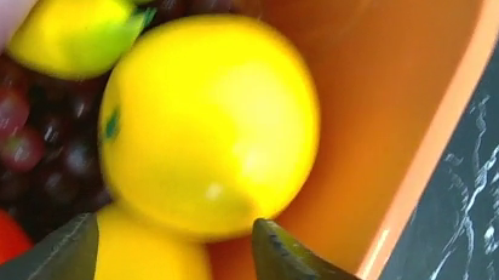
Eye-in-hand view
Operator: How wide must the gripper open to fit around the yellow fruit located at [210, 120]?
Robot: The yellow fruit located at [210, 120]: about 7.4 cm.
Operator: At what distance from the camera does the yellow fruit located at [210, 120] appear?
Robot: Roughly 14.0 cm.
